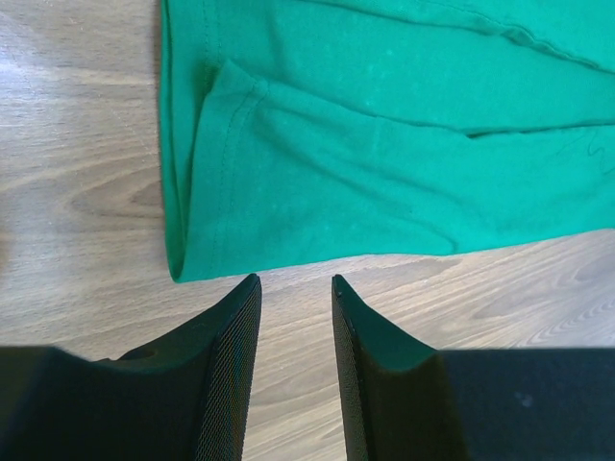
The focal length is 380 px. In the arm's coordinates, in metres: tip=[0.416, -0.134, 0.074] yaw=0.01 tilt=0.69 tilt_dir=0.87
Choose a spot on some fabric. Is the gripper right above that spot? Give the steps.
Fabric: at (333, 129)
Where the gripper would land: (250, 234)
Offset right in the picture ~ 0.046 m
Offset up in the picture ~ 0.051 m
Picture right, in the arm's axes = (cos(yaw), sin(yaw)) = (cos(0.01), sin(0.01)) = (1.000, 0.010)
Picture up, in the arm's axes = (-sin(yaw), cos(yaw)) = (-0.010, 1.000)
Move = offset right * picture right + offset up * picture up = 0.046 * (1.000, 0.010) + 0.051 * (-0.010, 1.000) = (0.045, 0.051) m
Goal = tip + move = (0.416, -0.134) + (0.045, 0.051) = (0.461, -0.083) m
Length of the move = sqrt(0.045**2 + 0.051**2) = 0.068 m
Lined up (within 0.02 m)? 0.068 >= 0.02, so no
